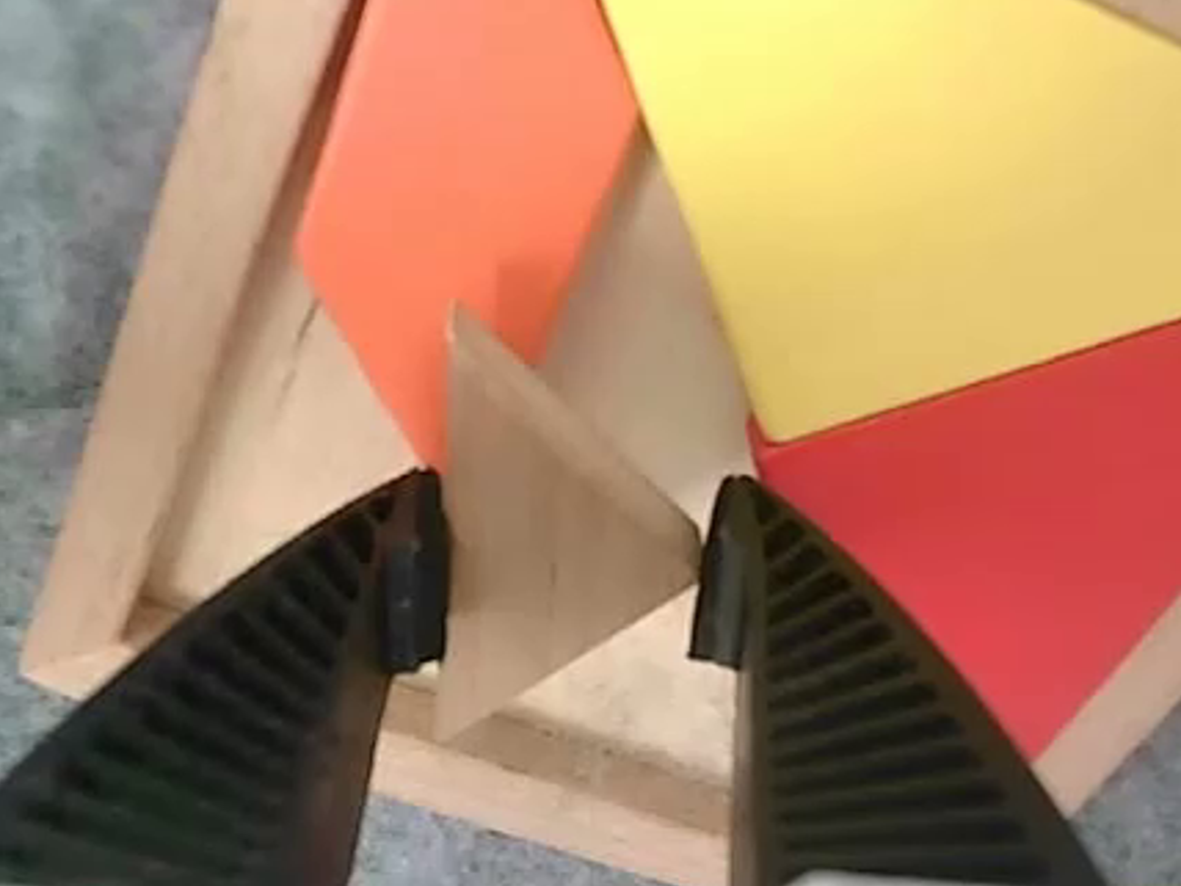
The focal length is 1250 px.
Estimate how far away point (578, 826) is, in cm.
16.1
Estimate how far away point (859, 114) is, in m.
0.11
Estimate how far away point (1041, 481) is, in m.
0.13
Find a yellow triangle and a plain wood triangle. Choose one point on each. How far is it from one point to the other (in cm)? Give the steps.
Yellow triangle: pixel (950, 175), depth ≈ 11.4 cm
Plain wood triangle: pixel (569, 542), depth ≈ 11.4 cm
Gap across the image ≈ 4.8 cm
Depth gap = 11.4 - 11.4 = 0.0 cm
Distance = sqrt(gap across the image^2 + depth gap^2) = sqrt(4.8^2 + 0.0^2) = 4.8 cm
